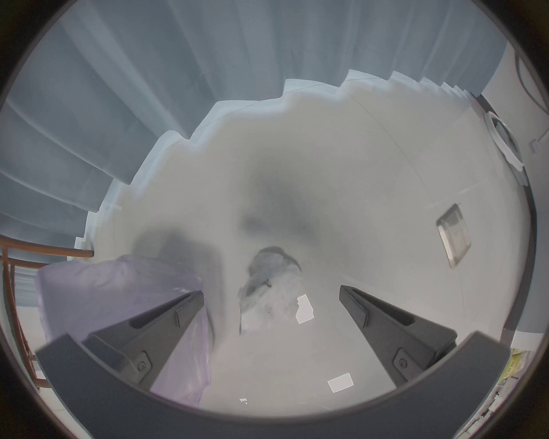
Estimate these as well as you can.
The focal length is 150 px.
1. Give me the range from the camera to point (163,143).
Looks like 32.4 cm.
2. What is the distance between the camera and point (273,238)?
24.8 cm from the camera.
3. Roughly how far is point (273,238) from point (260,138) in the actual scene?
That's roughly 21.7 cm.
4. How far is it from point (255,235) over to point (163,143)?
It comes to 37.4 cm.
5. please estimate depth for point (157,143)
I'd say 31.2 cm.
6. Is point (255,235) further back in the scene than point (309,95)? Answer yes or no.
no
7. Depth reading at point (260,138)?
It's roughly 29.6 cm from the lens.
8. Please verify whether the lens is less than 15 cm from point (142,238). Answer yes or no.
no
